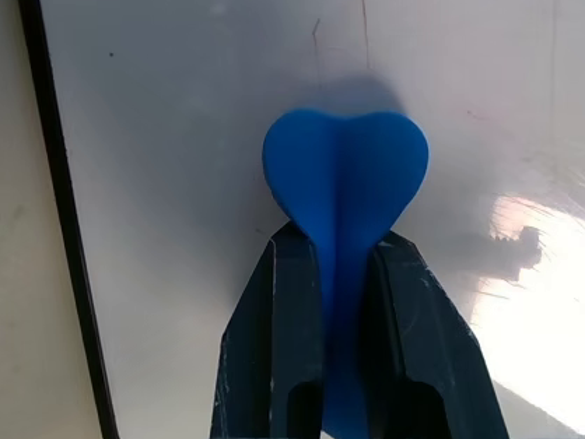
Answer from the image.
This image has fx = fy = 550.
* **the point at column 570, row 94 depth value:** 11.6 cm
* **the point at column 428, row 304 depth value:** 9.2 cm
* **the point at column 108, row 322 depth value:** 14.4 cm
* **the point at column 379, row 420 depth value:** 8.9 cm
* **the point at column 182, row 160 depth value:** 12.9 cm
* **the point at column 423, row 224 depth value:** 12.8 cm
